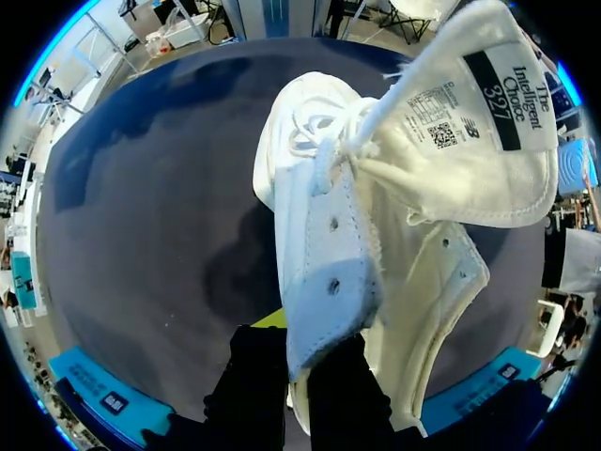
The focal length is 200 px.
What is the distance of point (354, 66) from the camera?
0.724ft

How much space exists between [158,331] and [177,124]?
0.289 metres

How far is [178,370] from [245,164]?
0.301m

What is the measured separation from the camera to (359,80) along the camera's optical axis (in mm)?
219

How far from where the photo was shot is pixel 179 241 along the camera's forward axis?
0.673ft

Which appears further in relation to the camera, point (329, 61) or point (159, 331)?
point (329, 61)

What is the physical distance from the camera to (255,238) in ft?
0.679

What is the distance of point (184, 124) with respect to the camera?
0.211m

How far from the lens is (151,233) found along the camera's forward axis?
0.671 feet

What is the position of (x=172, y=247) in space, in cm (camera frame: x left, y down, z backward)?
(15.2, 2.1, -20.5)

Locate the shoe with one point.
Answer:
(319,236)

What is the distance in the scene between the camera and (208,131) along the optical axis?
0.211 m

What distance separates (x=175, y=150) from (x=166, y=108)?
0.092 meters

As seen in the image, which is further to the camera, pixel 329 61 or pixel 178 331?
pixel 329 61

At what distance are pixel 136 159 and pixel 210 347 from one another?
0.284 m

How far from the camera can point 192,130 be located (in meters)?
0.211

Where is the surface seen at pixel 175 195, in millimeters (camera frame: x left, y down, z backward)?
(151, -42, -207)
